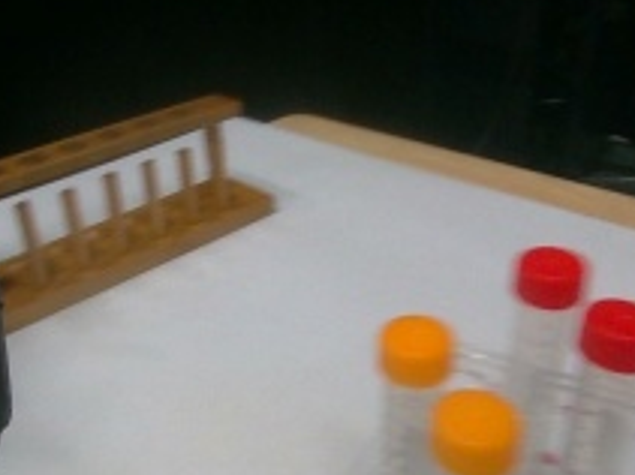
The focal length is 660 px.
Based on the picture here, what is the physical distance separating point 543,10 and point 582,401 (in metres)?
1.528

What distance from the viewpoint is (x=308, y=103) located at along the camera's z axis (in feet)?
5.640

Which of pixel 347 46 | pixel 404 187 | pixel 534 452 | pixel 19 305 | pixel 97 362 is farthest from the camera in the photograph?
pixel 347 46

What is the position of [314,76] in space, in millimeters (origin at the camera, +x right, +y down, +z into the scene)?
(-12, -411, 1699)

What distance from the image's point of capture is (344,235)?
0.492 meters

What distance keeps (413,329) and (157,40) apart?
4.080 feet

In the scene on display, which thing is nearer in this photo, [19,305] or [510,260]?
[19,305]

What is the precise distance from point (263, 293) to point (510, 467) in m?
0.286

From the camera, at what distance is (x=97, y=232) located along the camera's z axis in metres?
0.474

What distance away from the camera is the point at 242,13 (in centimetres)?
144.9

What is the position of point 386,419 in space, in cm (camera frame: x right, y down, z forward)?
(2.0, 5.4, 19.3)

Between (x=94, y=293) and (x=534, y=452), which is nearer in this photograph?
(x=534, y=452)

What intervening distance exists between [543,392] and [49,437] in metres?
0.231

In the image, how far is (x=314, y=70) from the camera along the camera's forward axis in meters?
1.690

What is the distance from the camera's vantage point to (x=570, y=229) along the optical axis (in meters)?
0.487

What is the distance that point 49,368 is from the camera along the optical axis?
359 millimetres

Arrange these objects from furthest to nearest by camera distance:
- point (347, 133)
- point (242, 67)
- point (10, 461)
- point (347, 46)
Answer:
point (347, 46) → point (242, 67) → point (347, 133) → point (10, 461)

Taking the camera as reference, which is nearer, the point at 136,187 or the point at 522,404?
the point at 522,404

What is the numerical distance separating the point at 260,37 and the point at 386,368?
1431mm

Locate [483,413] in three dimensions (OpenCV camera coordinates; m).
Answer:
(0.038, 0.041, 0.154)

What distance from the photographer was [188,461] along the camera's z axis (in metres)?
0.298

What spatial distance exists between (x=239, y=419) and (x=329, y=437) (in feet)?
0.153

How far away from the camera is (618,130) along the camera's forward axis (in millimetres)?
2256
